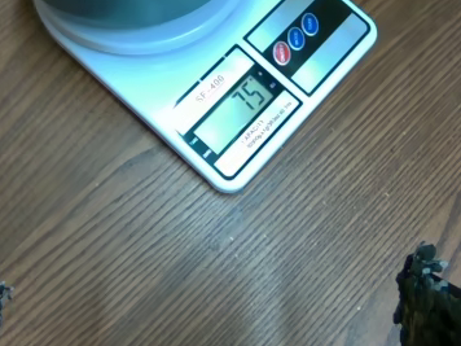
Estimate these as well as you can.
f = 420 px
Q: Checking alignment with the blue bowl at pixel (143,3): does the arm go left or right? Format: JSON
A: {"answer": "left"}
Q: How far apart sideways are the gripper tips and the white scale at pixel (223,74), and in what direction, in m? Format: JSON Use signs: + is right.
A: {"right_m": 0.012}
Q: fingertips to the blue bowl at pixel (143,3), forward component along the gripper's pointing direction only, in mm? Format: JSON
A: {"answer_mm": 137}
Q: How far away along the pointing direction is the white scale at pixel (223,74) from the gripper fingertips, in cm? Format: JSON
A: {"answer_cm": 17.9}
